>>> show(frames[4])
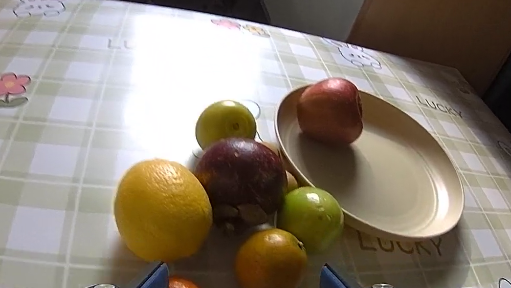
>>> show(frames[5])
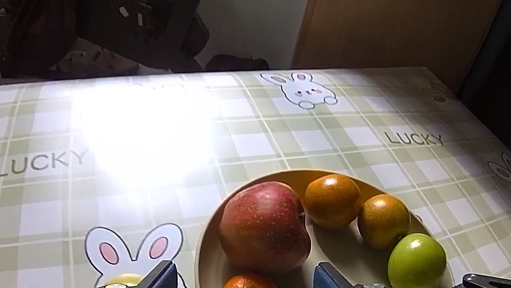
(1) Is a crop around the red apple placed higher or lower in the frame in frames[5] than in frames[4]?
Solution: lower
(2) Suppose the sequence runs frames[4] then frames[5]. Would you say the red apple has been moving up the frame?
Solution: no
